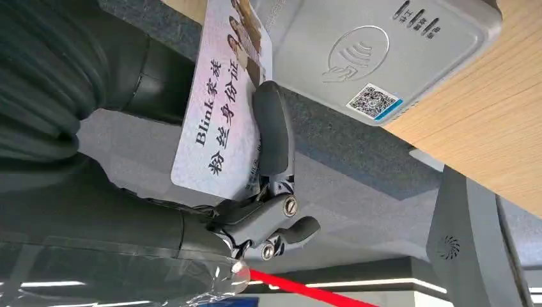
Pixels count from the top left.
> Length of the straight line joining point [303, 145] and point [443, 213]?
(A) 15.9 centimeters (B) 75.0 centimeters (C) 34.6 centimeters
(B) 75.0 centimeters
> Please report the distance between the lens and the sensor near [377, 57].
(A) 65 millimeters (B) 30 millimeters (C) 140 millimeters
(C) 140 millimeters
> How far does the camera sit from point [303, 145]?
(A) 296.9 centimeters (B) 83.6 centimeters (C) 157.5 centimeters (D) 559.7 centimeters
(C) 157.5 centimeters
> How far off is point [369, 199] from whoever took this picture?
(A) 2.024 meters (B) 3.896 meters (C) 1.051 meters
(A) 2.024 meters
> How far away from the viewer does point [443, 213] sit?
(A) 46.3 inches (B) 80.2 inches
(A) 46.3 inches
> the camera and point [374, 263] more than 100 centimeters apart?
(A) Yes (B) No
(A) Yes
